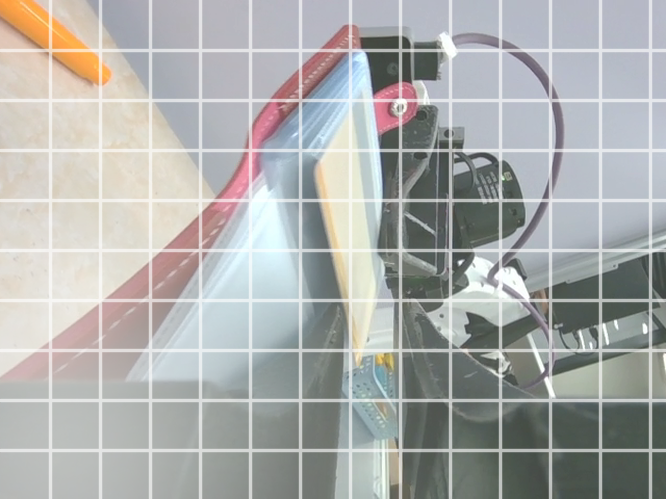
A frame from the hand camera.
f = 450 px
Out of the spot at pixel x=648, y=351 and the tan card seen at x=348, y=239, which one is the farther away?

spot at pixel x=648, y=351

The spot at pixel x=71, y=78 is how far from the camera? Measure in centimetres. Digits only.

54.6

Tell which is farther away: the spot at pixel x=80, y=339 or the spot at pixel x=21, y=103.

spot at pixel x=21, y=103

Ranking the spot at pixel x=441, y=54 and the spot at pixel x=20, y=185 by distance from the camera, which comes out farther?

spot at pixel x=20, y=185

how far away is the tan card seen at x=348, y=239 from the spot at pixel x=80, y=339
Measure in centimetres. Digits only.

7.8

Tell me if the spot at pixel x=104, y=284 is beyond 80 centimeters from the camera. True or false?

False.

